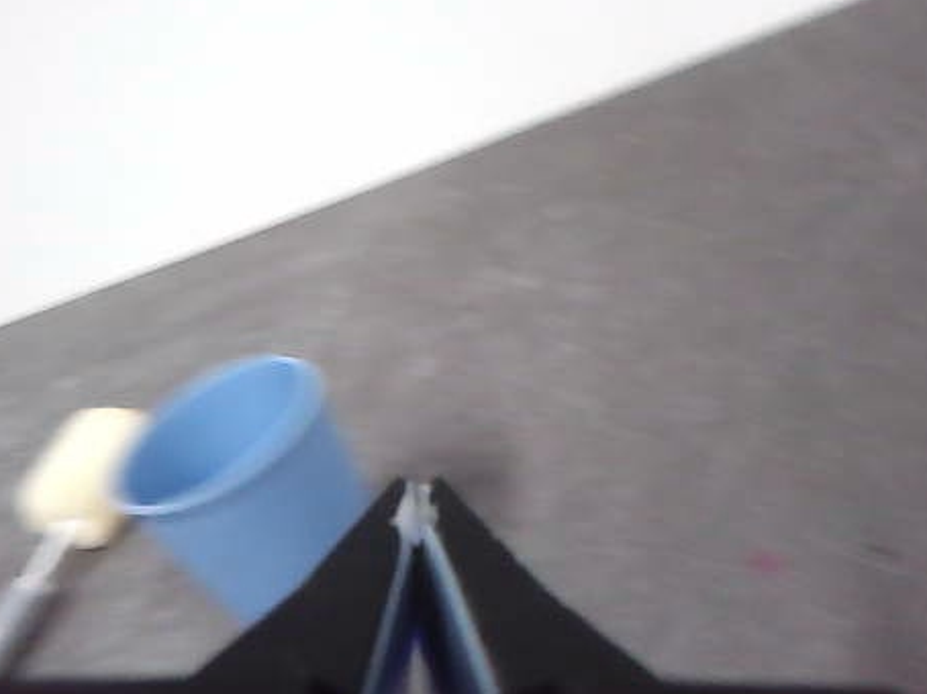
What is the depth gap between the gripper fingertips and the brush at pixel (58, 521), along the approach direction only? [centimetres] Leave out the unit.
28.7
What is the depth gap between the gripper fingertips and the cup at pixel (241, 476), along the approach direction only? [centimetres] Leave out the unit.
14.3
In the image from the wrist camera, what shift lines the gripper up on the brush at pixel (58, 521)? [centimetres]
left by 18.3, then down by 19.2
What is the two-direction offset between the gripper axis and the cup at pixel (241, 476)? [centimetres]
left by 5.6, then down by 8.1
